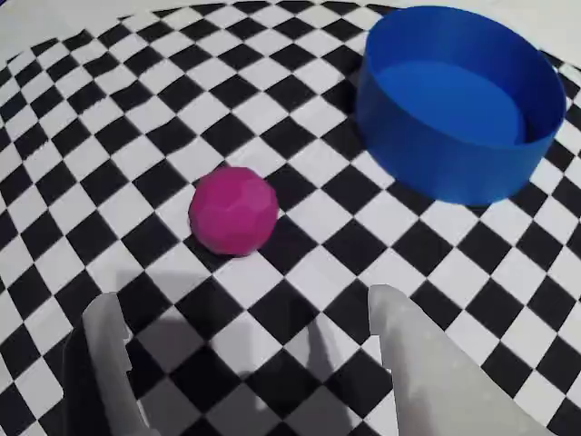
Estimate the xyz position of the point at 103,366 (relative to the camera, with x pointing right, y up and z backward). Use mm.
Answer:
(-43, -29, -82)

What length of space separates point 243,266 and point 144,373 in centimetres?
5.9

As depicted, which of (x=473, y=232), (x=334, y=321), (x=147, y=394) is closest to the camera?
(x=147, y=394)

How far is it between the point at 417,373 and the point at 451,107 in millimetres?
194

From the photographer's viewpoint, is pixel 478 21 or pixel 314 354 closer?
pixel 314 354

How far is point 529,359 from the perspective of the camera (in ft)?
0.583

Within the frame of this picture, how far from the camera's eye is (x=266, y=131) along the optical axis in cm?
23.0

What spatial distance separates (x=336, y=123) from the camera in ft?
0.773

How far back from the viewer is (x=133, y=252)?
0.192 meters

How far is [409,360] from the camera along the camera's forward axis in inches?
3.43

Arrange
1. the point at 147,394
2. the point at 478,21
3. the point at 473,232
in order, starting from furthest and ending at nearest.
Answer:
the point at 478,21, the point at 473,232, the point at 147,394

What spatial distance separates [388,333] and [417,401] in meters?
0.023

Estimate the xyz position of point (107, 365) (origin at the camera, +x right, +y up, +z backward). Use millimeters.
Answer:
(-42, -29, -83)

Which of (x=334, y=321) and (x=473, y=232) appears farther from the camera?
(x=473, y=232)

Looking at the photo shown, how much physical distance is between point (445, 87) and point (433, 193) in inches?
3.04

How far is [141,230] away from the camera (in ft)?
0.648

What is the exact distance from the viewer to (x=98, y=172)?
8.30 inches

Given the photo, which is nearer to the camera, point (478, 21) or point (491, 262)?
point (491, 262)

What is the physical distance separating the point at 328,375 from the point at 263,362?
0.078 feet

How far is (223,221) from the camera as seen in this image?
17.1 cm

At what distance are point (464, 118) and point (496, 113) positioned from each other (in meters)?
0.021

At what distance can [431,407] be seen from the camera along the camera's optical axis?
0.241 feet

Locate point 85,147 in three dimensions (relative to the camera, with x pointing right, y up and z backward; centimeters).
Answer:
(-11.9, 3.3, -21.8)
